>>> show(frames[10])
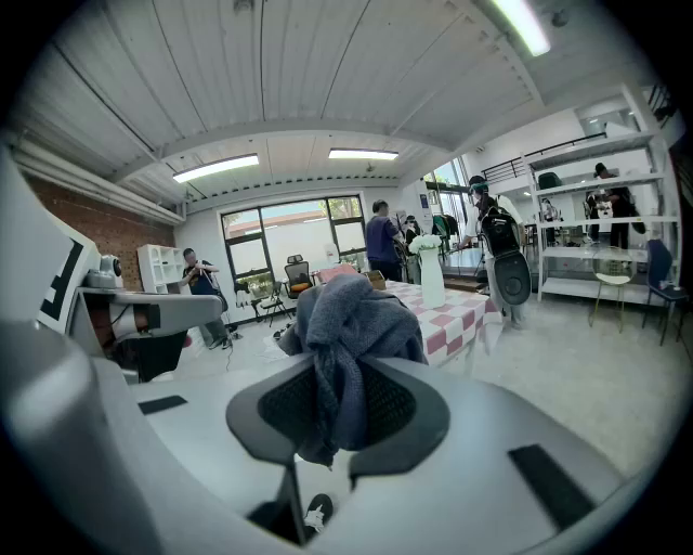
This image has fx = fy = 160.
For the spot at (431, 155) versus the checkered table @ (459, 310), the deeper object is the spot at (431, 155).
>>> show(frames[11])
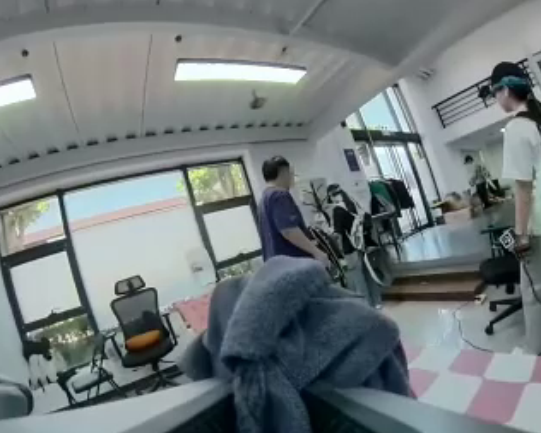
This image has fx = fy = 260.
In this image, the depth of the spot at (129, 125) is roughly 2.81 metres.
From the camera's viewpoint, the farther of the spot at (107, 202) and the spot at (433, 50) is the spot at (107, 202).
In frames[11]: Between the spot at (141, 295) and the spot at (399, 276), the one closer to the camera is the spot at (141, 295).
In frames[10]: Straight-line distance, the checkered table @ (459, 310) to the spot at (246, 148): 3.02 metres.
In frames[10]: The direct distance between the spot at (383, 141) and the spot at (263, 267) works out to 3.61 metres.
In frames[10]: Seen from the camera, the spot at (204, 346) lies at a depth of 2.30 metres.
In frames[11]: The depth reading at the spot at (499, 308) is 1.60 metres.
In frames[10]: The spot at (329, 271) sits 2.98 metres from the camera.
